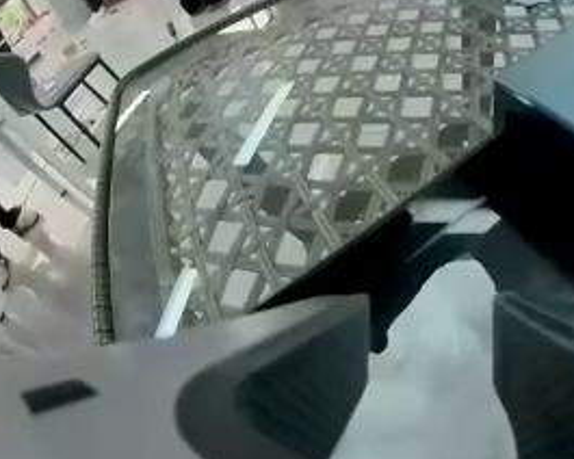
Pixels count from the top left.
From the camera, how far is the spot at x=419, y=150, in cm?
19.4
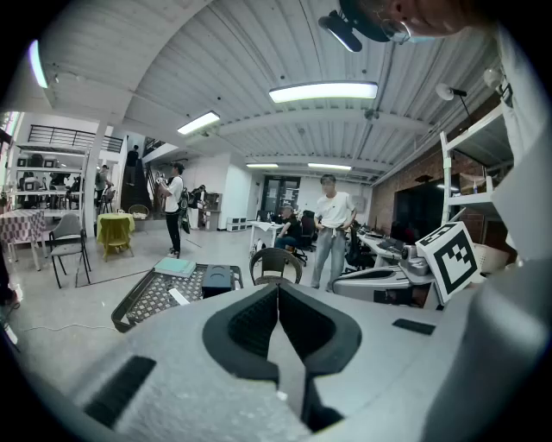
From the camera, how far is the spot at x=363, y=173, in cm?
365.8
